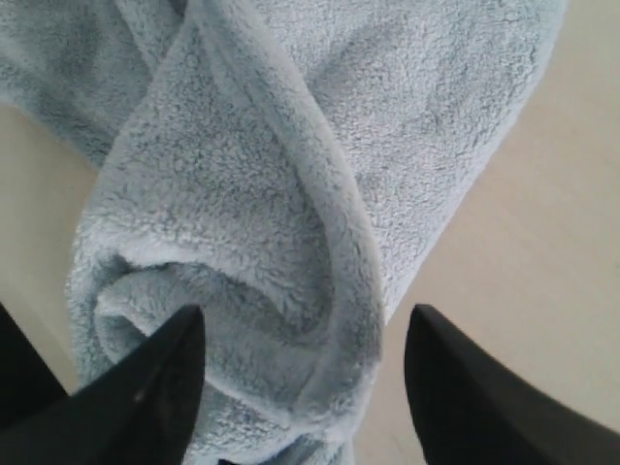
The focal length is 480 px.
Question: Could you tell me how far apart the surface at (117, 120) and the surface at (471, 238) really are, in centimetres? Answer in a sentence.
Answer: distance from the surface at (117, 120) to the surface at (471, 238) is roughly 16.4 cm

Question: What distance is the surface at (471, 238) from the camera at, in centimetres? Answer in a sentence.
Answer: From where the picture was taken, the surface at (471, 238) is about 18.9 cm away.

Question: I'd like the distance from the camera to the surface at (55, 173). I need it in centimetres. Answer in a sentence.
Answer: The picture puts the surface at (55, 173) at a depth of 23.9 cm.

